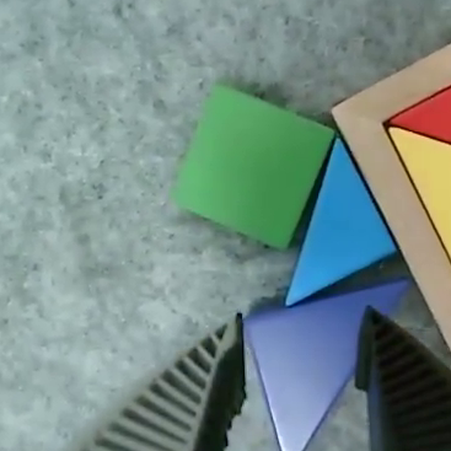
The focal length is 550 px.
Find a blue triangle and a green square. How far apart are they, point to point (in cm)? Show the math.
Blue triangle: at (348, 237), depth ≈ 15.3 cm
Green square: at (254, 157), depth ≈ 15.1 cm
Gap across the image ≈ 3.4 cm
Depth gap = 15.3 - 15.1 = 0.2 cm
Distance = √(gap across the image² + depth gap²) = √(3.4² + 0.2²) = 3.4 cm
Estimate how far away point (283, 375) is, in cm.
15.6
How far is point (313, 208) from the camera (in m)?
0.159
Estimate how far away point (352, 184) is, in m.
0.152
